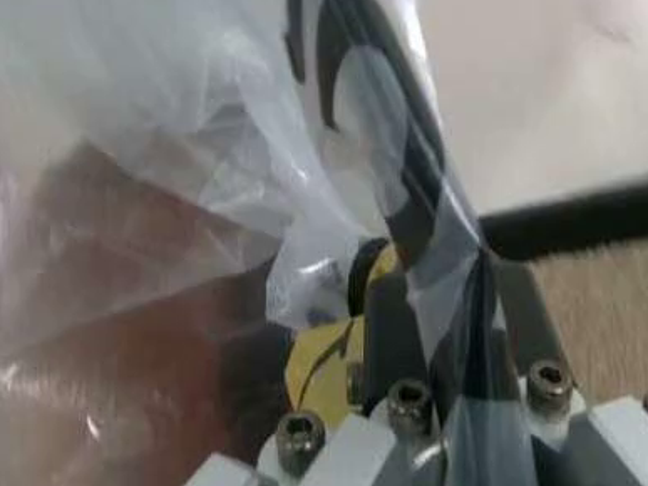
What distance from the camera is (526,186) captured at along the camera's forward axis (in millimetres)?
471

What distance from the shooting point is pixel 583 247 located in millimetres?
472

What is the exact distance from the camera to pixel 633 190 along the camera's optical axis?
1.405 feet

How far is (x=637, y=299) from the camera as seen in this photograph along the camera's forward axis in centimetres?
42.4

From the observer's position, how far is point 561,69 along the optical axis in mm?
402

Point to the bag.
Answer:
(352, 129)

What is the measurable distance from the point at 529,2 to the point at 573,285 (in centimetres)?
19.4

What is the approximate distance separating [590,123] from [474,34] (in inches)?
4.25

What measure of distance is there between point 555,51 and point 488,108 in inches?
2.59

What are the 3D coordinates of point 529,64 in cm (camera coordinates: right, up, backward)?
(16.1, 10.5, -41.0)

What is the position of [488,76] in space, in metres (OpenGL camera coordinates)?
(0.133, 0.101, -0.429)

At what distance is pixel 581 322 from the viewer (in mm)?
443

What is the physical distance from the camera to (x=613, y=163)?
1.398 feet

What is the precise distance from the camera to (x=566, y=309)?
0.459 meters

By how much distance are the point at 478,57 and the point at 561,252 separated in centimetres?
16.5
